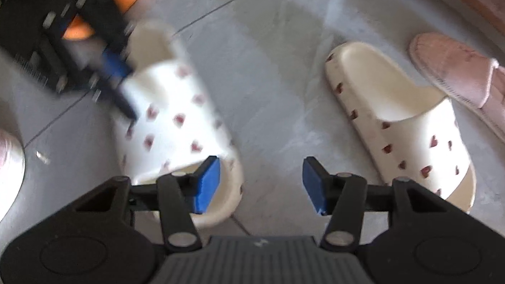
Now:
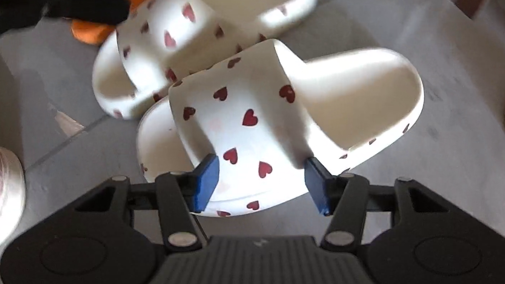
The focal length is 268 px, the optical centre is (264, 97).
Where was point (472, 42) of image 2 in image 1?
[375, 3]
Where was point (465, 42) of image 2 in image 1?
[368, 4]
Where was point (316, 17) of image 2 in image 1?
[248, 1]
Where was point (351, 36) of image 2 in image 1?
[275, 10]
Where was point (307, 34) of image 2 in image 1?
[242, 13]
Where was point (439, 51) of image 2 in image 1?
[346, 12]
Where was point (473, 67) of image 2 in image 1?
[376, 19]
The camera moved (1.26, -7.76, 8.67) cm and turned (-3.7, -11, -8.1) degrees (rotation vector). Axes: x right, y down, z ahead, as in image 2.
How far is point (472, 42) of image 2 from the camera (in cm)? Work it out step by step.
Same point in image 1: (375, 3)
Lens distortion: too large to triangulate
Depth ~ 25.6 cm
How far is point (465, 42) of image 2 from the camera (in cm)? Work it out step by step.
Same point in image 1: (368, 4)
Lens distortion: too large to triangulate
Depth ~ 25.7 cm
